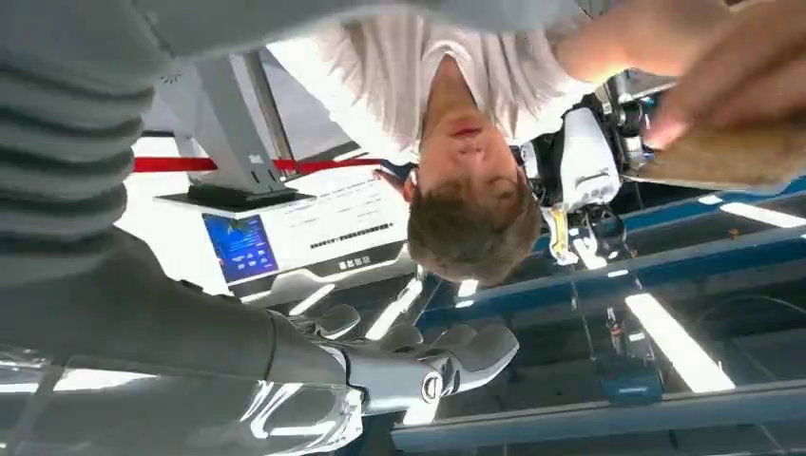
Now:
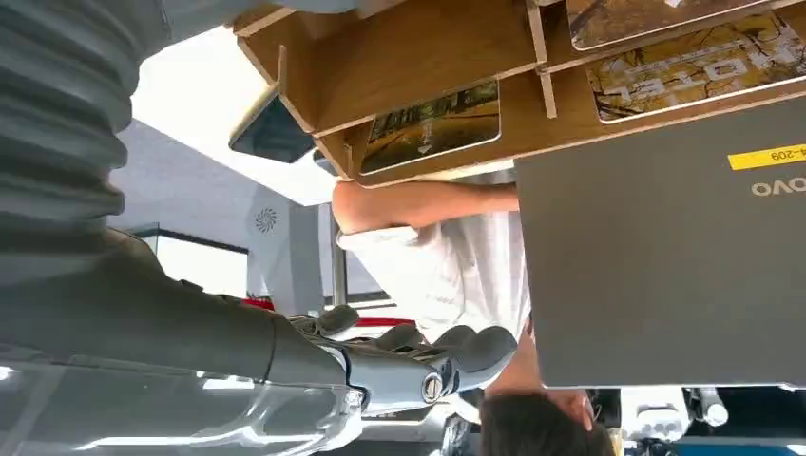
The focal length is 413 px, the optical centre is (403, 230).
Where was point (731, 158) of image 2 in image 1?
out of view
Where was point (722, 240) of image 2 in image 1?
out of view
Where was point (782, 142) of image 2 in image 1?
out of view
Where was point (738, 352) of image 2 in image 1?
out of view
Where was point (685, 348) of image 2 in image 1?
out of view
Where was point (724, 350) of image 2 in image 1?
out of view
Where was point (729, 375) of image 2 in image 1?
out of view
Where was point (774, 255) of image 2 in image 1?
out of view
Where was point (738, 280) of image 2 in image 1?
out of view
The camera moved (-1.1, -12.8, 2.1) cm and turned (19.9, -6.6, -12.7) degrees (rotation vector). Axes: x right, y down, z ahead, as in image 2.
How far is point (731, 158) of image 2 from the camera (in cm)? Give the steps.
Same point in image 1: out of view, so can't triangulate
Estimated depth: about 27.3 cm
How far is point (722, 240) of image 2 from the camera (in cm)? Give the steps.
Same point in image 1: out of view, so can't triangulate
Estimated depth: about 25.5 cm
